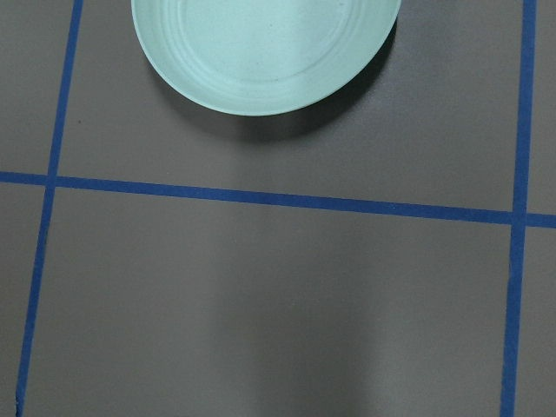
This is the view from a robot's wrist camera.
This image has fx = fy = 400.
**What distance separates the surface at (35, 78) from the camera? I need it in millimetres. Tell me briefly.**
Depth: 385 mm.

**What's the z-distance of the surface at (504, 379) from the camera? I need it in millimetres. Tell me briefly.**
About 303 mm.

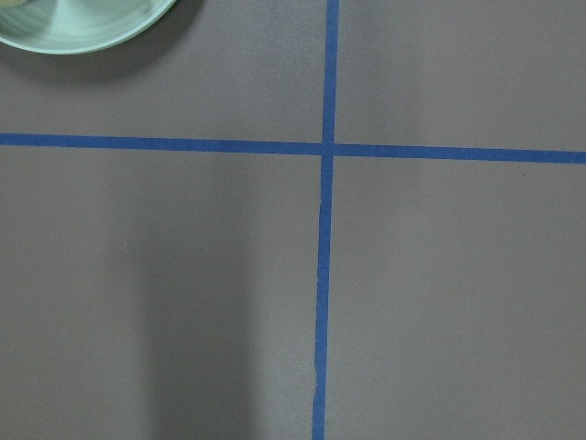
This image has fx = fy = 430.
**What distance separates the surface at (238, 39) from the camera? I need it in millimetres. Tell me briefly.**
Depth: 356 mm.

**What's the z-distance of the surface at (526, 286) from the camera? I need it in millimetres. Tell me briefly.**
About 355 mm.

